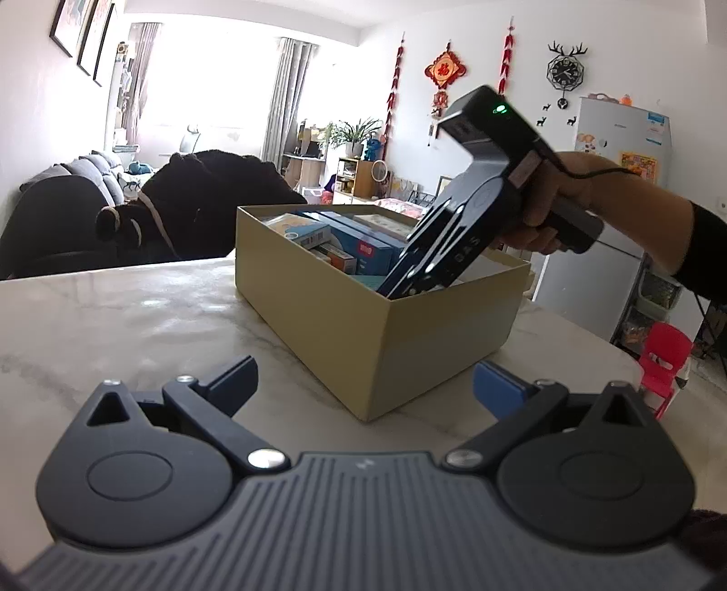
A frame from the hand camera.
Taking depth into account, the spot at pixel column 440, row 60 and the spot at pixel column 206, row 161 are 267.3 cm apart.
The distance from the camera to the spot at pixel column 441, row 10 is 247.5 cm.
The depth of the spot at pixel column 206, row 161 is 97.8 cm.
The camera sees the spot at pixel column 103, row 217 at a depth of 71.0 cm.
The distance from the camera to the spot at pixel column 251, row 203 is 103.8 cm.
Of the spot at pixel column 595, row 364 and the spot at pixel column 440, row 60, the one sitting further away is the spot at pixel column 440, row 60.
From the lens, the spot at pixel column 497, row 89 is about 226.8 cm away.
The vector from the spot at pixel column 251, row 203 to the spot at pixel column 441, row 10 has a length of 305.5 cm.
